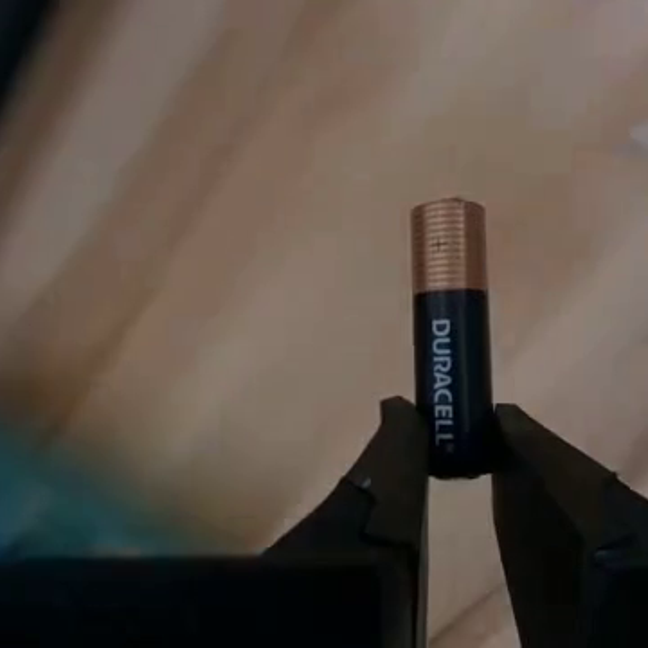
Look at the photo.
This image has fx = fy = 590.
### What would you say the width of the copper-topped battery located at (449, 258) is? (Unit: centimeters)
1.3 centimeters.

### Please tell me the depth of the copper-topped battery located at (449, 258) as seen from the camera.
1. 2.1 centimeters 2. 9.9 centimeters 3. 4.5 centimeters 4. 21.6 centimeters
2.

